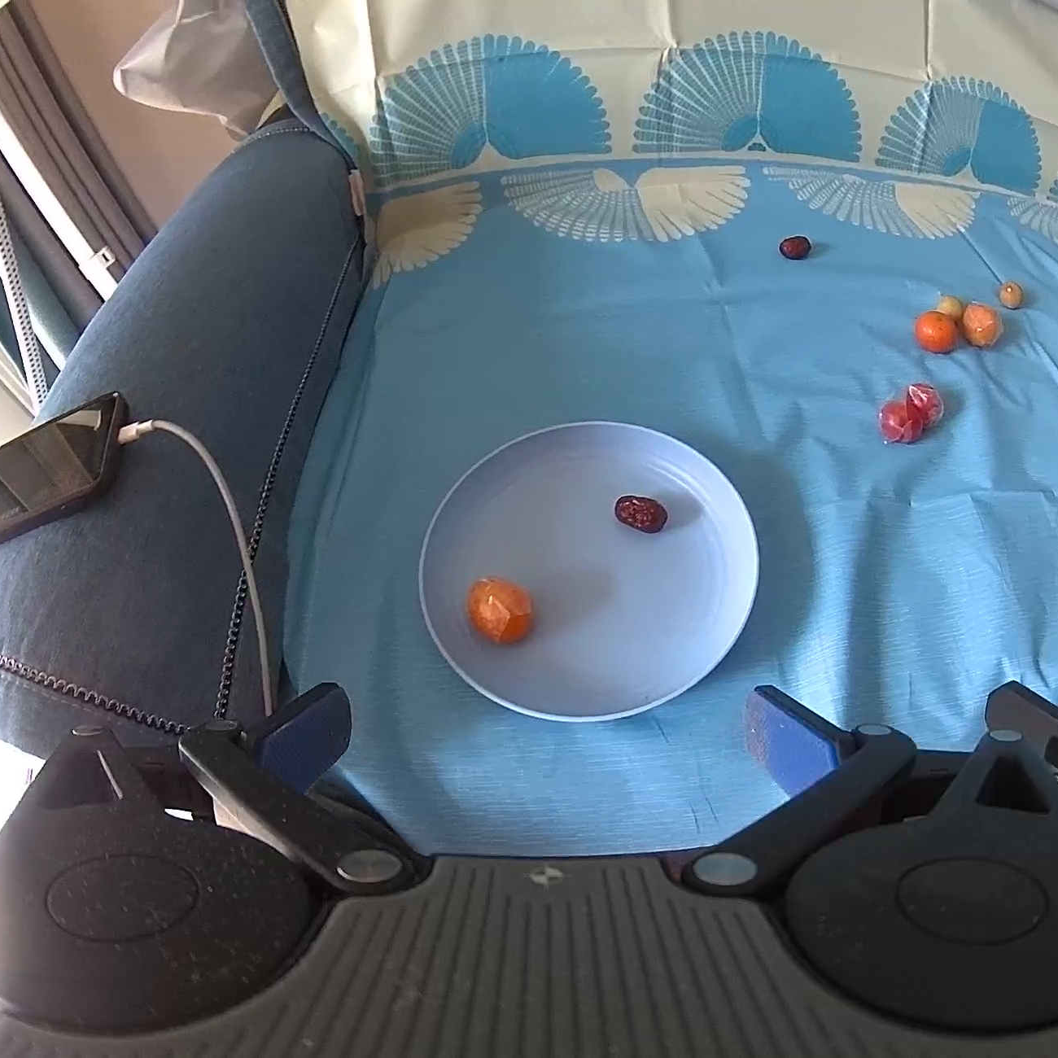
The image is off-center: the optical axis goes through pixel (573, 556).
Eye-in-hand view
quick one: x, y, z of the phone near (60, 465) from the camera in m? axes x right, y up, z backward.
[-0.281, 0.045, -0.260]
